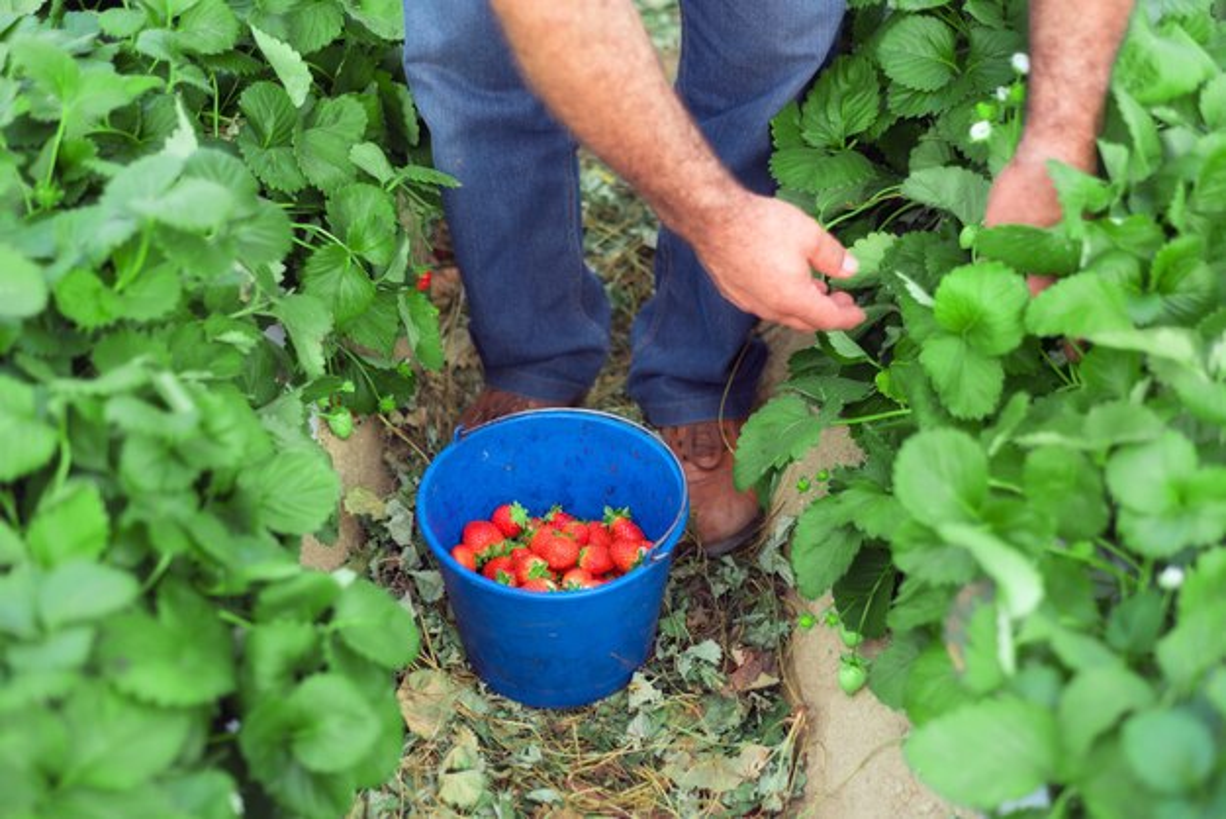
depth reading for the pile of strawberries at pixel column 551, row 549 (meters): 2.3
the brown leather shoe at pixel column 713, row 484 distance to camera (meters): 2.4
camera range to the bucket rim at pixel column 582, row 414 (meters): 2.3
